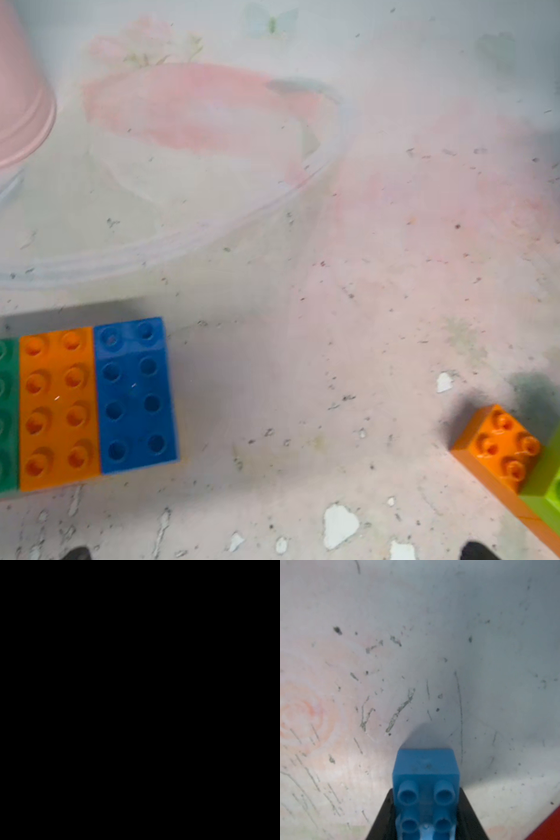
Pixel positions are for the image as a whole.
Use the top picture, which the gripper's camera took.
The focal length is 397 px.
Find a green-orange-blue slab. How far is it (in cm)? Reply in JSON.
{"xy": [56, 412], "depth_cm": 17.6}
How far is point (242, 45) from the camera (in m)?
0.312
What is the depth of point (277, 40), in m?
0.318
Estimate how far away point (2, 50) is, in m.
0.215
